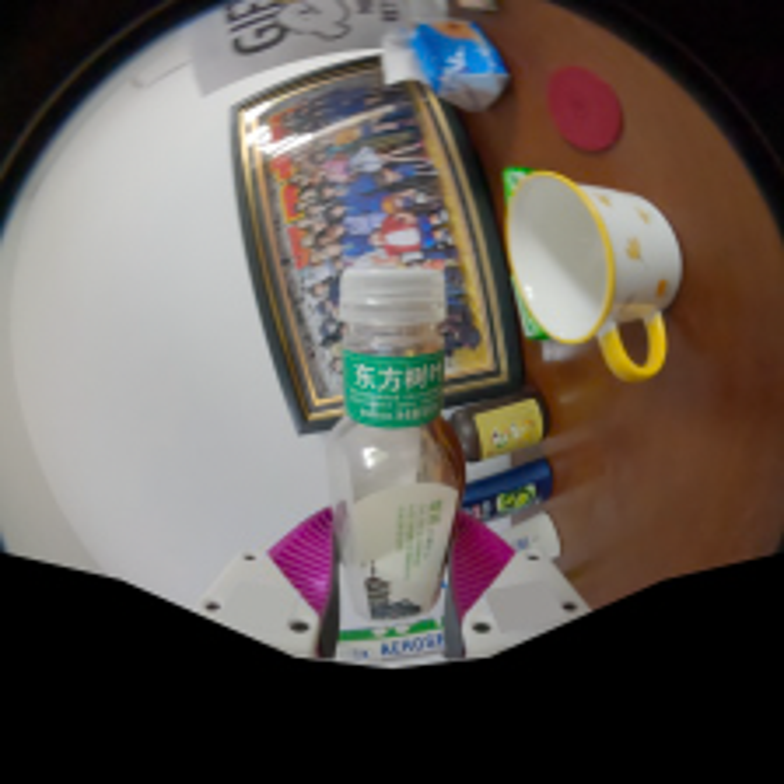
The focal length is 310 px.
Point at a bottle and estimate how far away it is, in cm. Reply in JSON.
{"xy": [512, 421], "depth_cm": 34.8}
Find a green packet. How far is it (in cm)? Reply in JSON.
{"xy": [509, 180], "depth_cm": 23.8}
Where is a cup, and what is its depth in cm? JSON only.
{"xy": [575, 236], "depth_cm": 14.0}
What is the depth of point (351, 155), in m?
0.327
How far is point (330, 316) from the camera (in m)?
0.411
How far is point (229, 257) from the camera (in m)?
0.424
